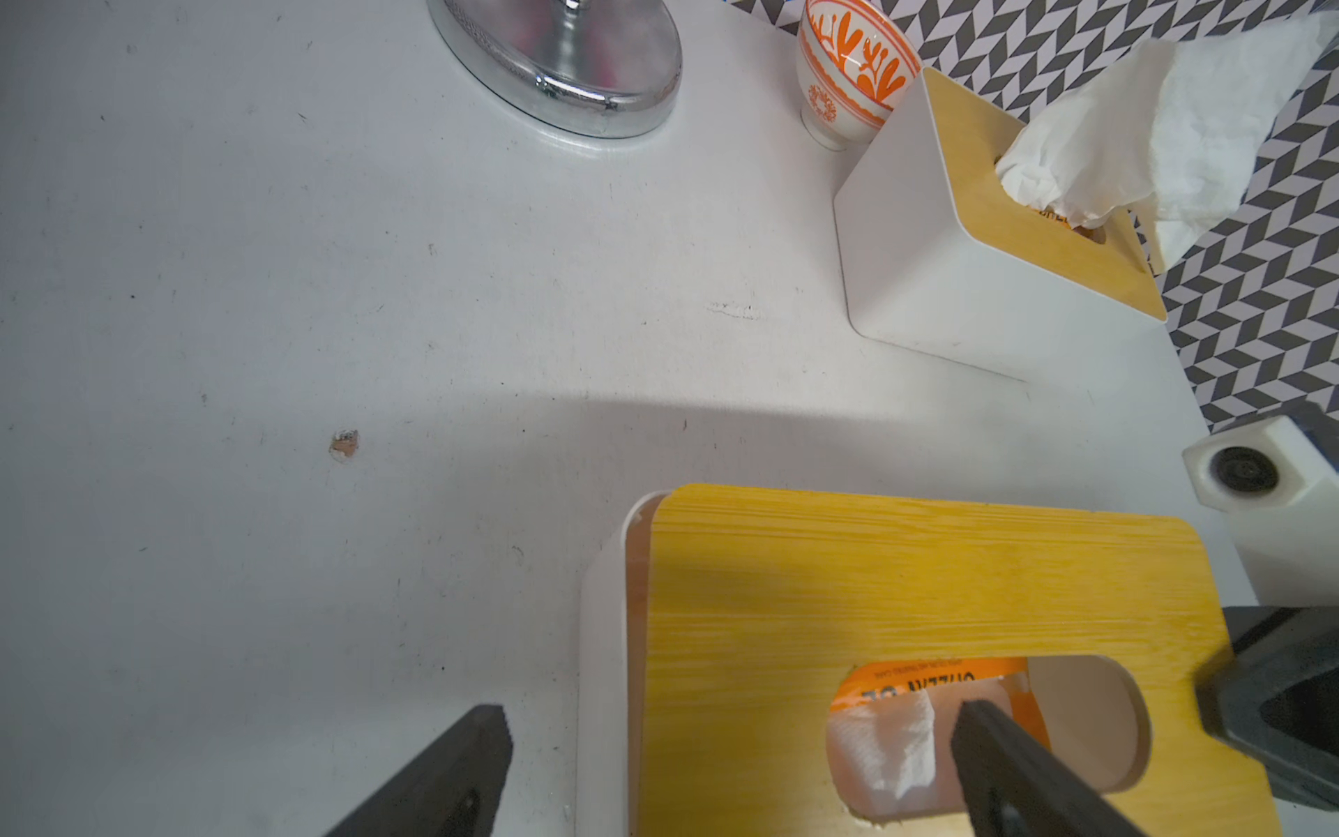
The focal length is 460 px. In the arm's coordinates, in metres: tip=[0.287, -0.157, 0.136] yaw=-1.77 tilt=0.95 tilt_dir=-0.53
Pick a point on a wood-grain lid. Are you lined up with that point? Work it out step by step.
Wood-grain lid: at (904, 573)
Where the gripper would land, going straight down: (681, 709)
Offset right in the picture ≈ 0.069 m
Offset up in the picture ≈ 0.033 m
Picture right, in the arm's axes = (cos(yaw), sin(yaw)) = (cos(-1.77), sin(-1.77)) = (-0.198, -0.980)
Picture up, in the arm's axes = (-sin(yaw), cos(yaw)) = (0.980, -0.198)
Move = offset right * picture right + offset up * picture up = 0.069 * (-0.198, -0.980) + 0.033 * (0.980, -0.198) = (0.019, -0.074) m
New position = tip + move = (0.287, -0.157) + (0.019, -0.074) = (0.306, -0.231) m
Distance to move = sqrt(0.019^2 + (-0.074)^2) = 0.076 m
Lined up (within 0.02 m)? 0.076 >= 0.02, so no
